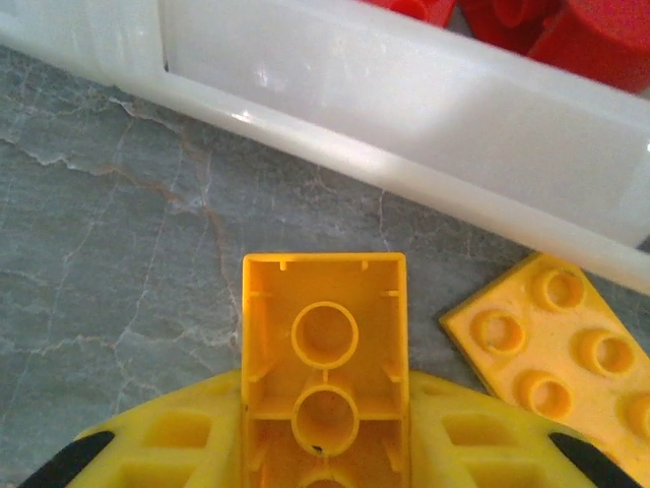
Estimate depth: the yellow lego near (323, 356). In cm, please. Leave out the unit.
7.7
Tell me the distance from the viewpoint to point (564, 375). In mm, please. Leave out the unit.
85
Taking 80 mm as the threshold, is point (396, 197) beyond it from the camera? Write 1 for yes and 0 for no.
1
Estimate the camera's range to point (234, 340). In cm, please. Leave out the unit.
10.0
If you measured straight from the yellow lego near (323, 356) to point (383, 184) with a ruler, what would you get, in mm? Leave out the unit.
35
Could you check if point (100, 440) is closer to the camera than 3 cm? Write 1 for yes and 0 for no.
0
